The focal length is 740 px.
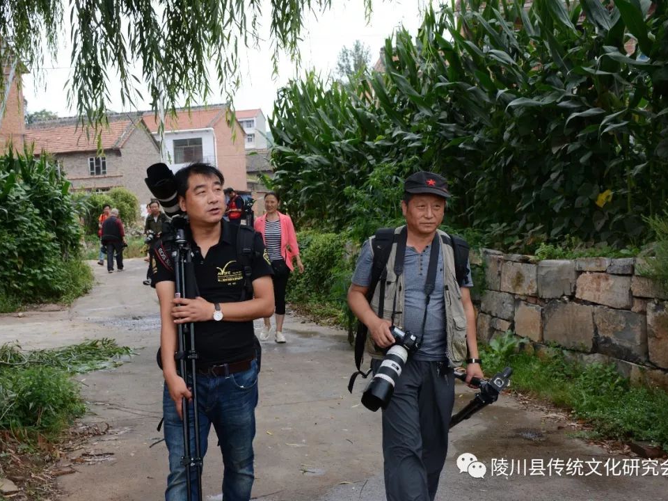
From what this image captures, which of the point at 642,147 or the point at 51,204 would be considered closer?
the point at 642,147

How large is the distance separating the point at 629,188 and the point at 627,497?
305cm

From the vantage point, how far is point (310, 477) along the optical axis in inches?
184

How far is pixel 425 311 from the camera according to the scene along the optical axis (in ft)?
12.2

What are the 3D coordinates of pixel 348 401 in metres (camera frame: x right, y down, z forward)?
(0.13, 1.33, 6.50)

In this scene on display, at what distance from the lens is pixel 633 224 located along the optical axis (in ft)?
20.9

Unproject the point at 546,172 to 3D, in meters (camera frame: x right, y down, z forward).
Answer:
(2.05, -0.76, 7.18)

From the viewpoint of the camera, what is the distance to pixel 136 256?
28461 mm

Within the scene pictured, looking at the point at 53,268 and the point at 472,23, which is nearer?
the point at 472,23

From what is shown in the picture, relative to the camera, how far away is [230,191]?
10565 millimetres

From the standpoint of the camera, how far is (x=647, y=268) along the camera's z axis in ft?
17.8

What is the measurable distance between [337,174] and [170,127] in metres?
8.22

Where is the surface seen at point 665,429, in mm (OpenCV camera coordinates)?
(2202, 1190, 4951)

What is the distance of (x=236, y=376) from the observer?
335cm

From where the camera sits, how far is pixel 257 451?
5.19 meters

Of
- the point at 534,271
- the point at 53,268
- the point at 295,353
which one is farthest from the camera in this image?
the point at 53,268

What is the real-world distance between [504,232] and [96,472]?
4917mm

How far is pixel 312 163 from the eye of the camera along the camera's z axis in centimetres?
1383

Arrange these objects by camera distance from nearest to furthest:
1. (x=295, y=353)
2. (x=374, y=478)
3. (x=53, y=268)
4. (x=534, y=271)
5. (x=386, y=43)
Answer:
1. (x=374, y=478)
2. (x=534, y=271)
3. (x=295, y=353)
4. (x=386, y=43)
5. (x=53, y=268)

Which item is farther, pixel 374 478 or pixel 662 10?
pixel 662 10

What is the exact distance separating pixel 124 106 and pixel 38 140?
3910 centimetres

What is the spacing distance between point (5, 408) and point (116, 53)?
2.59m

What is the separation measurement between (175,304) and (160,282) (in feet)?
0.57
